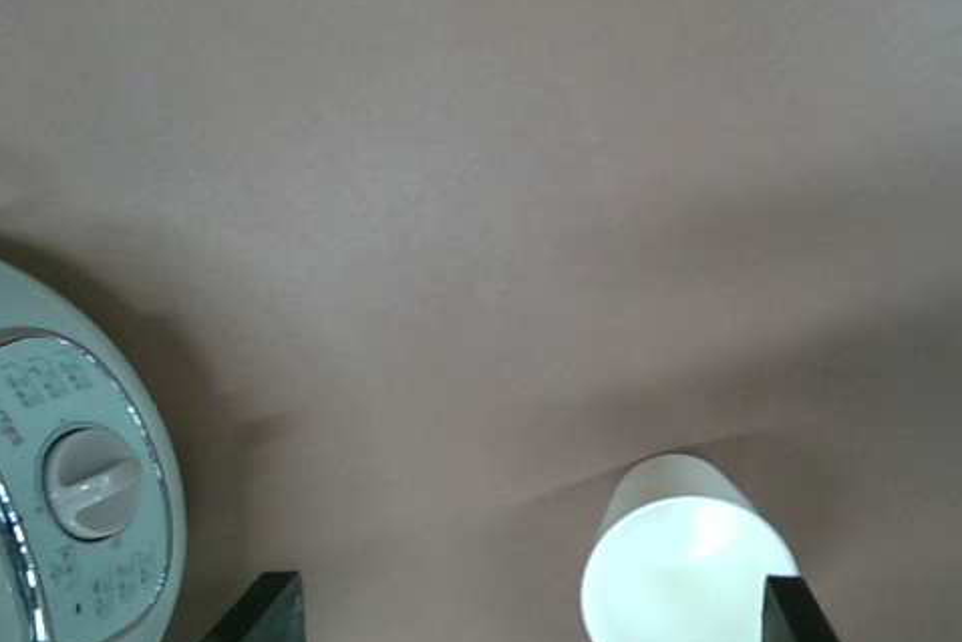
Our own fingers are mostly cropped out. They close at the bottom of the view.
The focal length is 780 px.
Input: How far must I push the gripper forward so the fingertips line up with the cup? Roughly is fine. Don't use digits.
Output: eighteen centimetres
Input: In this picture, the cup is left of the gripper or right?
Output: right
